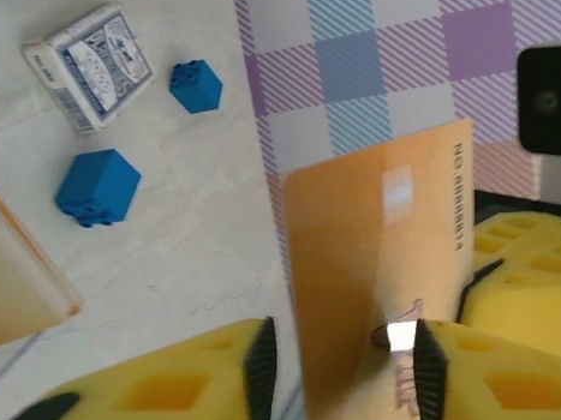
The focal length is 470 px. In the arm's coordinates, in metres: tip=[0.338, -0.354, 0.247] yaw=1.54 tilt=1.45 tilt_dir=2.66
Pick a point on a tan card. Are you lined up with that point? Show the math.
Tan card: pixel (371, 262)
Going straight down, the gripper lands at: (345, 344)
Error right in the image ≈ -0.013 m (measured in the arm's xy plane; from this camera angle, the point appears right of the landing spot)
Error up in the image ≈ 0.011 m
Image right, in the arm's axes = (cos(yaw), sin(yaw)) = (cos(1.54), sin(1.54)) = (0.031, 1.000)
Image up, in the arm's axes = (-sin(yaw), cos(yaw)) = (-1.000, 0.031)
Move = error right × image right + error up × image up = -0.013 × (0.031, 1.000) + 0.011 × (-1.000, 0.031) = (-0.011, -0.013) m
New position = tip + move = (0.338, -0.354) + (-0.011, -0.013) = (0.327, -0.367) m
Distance to move = √((-0.011)² + (-0.013)²) = 0.017 m
Lined up (within 0.02 m)? 0.017 < 0.02, so yes
